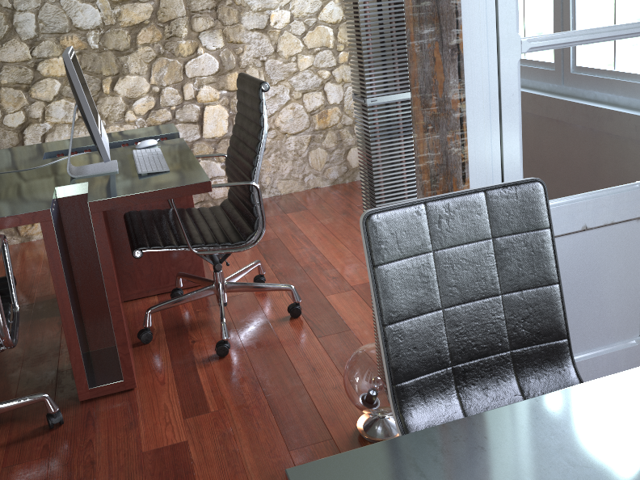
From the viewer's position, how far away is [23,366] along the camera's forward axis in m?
2.95

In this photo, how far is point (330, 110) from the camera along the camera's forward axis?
4.76 m

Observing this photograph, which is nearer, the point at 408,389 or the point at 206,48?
the point at 408,389

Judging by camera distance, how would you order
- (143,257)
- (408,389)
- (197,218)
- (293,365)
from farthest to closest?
(143,257), (197,218), (293,365), (408,389)

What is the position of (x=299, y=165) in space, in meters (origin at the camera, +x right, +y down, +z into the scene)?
(-0.14, -0.51, 4.83)

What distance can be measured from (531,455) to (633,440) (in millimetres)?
159

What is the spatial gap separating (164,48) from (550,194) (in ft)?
10.0

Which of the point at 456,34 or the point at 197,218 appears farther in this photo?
the point at 197,218

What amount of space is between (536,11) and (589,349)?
3.34 ft

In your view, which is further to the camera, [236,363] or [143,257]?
[143,257]

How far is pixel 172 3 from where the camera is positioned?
4.27 metres

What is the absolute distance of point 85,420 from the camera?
254cm

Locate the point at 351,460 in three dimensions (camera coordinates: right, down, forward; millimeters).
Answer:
(50, 340, 1141)

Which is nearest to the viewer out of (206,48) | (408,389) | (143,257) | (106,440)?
(408,389)

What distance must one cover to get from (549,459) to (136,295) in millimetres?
2650

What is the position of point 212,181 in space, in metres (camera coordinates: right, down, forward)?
(-0.70, -0.39, 4.68)

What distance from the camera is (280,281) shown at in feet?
11.4

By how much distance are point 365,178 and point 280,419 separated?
99cm

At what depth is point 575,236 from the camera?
2.03 meters

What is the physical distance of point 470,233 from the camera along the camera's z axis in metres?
1.52

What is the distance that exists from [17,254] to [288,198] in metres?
1.70

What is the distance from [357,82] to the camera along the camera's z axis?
5.64 ft

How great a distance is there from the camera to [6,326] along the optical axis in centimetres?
212
